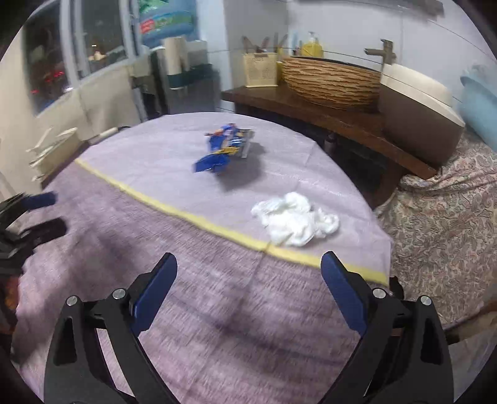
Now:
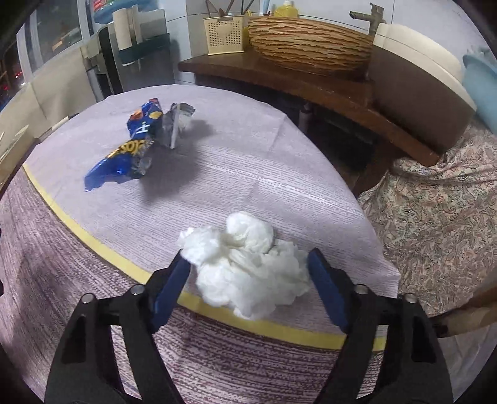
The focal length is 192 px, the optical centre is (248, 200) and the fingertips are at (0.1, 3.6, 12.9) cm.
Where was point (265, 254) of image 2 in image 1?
[308, 212]
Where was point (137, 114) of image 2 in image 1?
[219, 132]
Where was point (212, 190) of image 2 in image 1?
[270, 185]
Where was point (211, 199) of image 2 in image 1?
[271, 189]
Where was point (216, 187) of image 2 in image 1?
[273, 183]
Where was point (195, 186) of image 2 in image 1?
[259, 182]
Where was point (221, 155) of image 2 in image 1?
[273, 165]
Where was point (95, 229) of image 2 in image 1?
[181, 205]
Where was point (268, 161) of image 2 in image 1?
[305, 170]
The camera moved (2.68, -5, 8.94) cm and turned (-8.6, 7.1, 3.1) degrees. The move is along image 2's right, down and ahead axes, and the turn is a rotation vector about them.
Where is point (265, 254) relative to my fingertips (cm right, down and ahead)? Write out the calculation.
In image 1: (308, 212)
Lens distortion: small
Without the rotation = (308, 212) rotated by (8.6, -7.1, -3.1) degrees = (283, 181)
Shift in y = 181 − 254 = -73 px
Pixels from centre = 181 − 200 = -19 px
Depth = (focal length × move down − pixels from centre × move ahead) ÷ shift = (192 × (-5) − (-19) × 8.94) ÷ (-73) = (-960 − (-169.86)) ÷ (-73) = -790.14 ÷ (-73) = 10.8 cm
Right of the camera = (x − centre x) × depth ÷ focal length = (265 − 248) × 10.8 ÷ 192 = 1.0 cm
Down from the camera = (y − centre y) × depth ÷ focal length = (254 − 200) × 10.8 ÷ 192 = 3.0 cm
From the fingertips = (right, down, depth) − fingertips = (1.0, 3.0, 10.8) − (0.1, 3.6, 12.9) = (0.9, -0.6, -2.1) cm
Is that point where the fingertips would close? maybe
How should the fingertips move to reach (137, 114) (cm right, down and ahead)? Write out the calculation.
In image 1: (219, 132)
Lens distortion: too large to triangulate
Estimated depth ≈ 15.1 cm
Right of the camera ≈ -11.0 cm
Down from the camera ≈ -8.5 cm
From the fingertips = (right, down, depth) − fingertips = (-11.0, -8.5, 15.1) − (0.1, 3.6, 12.9) = (-11.1, -12.1, 2.2) cm
Is that point where the fingertips would close? no
